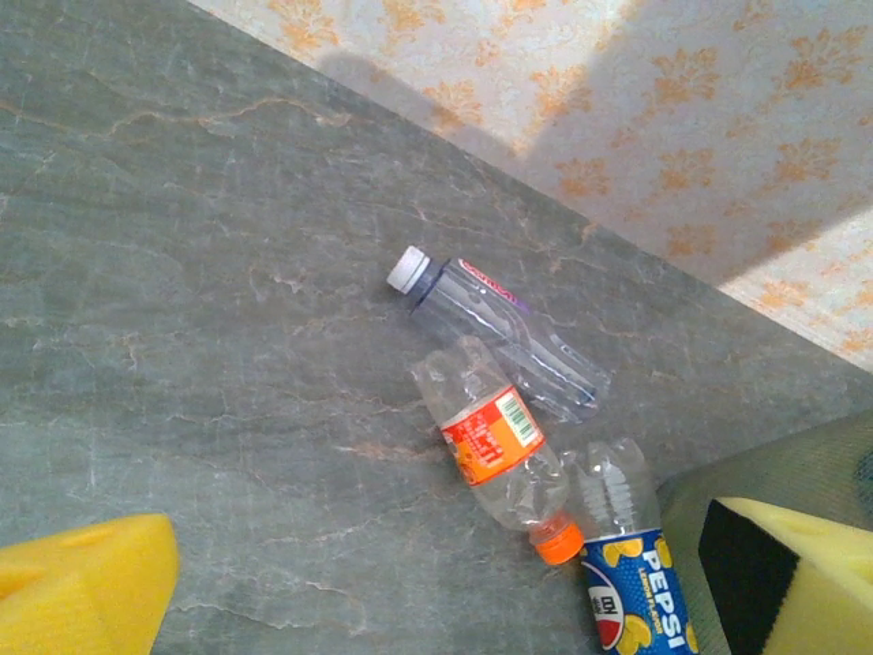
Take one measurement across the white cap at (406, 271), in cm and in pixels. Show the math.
Physical size ≈ 3.2 cm
Opposite edges: (396, 288), (421, 251)
Size in the image = √((421 - 396)² + (288 - 251)²) = 45 px
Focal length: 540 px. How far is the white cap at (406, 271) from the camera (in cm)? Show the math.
Depth = focal length · physical size / size in the image = 540 · 3.2 / 45 = 38.4 cm
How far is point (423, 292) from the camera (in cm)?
37.7
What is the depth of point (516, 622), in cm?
34.0
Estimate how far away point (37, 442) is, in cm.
26.9
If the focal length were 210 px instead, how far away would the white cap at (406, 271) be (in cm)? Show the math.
Depth = focal length · physical size / size in the image = 210 · 3.2 / 45 = 14.9 cm
